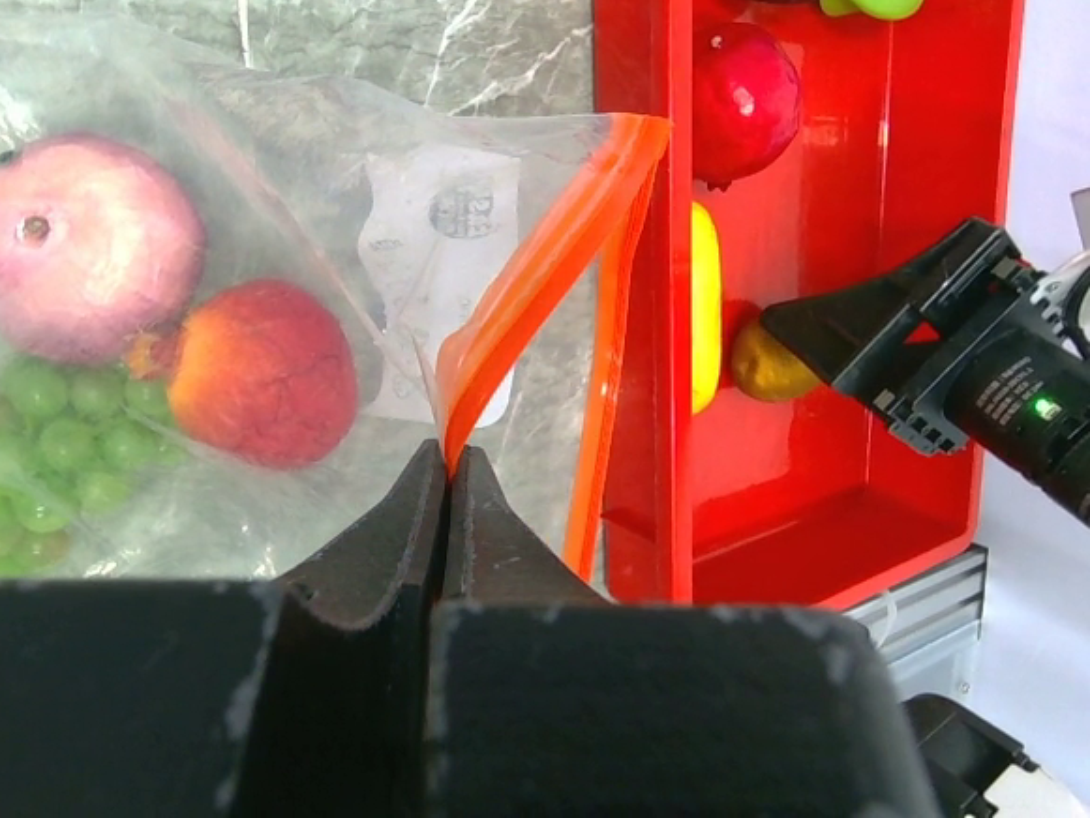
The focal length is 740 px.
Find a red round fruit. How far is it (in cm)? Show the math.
Position in the image: (745, 81)
Opposite edges: (746, 23), (746, 175)
Size in pixels = 175 - 23 = 152 px
Real size ≈ 7.1 cm
Distance = focal length * real size / size in pixels = 740 * 7.1 / 152 = 34.6 cm
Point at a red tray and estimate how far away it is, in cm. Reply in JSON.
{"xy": [775, 503], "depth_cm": 51.1}
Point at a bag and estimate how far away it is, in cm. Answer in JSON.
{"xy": [199, 287], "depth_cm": 26.3}
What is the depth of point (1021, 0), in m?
0.445
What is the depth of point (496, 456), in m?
0.391
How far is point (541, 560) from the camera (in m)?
0.087
